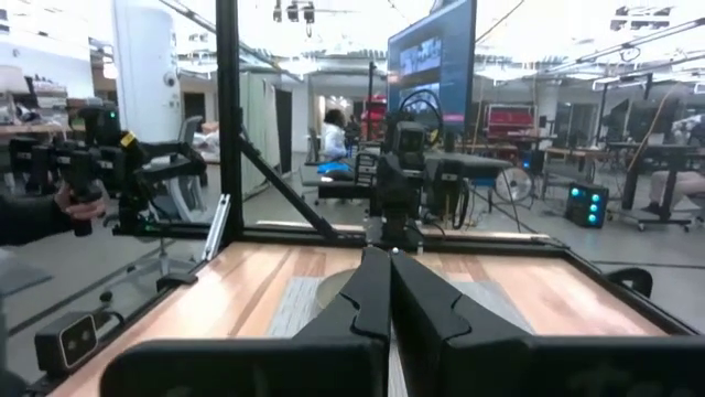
Operator: Work out how far point <682, 246> is from point <290, 100>. Report lengths in cm.
Robot: Looks like 475 centimeters.
Operator: Determine whether point <682, 246> or point <290, 100> is closer to the camera.
Robot: Point <682, 246> is the nearer one.
Operator: please estimate depth for point <443, 68>
Report lengths in cm.
Robot: The depth is 126 centimeters.
Operator: Could you estimate how far point <510, 147> is from the camera (cm)?
Robot: Roughly 461 centimeters from the viewpoint.
Operator: is point <470, 315> behind point <552, 45> depth-wise
Yes or no?
Robot: No
Operator: What depth would a depth sensor at the camera report for point <522, 105> (cm)?
Robot: Somewhere near 477 centimeters.
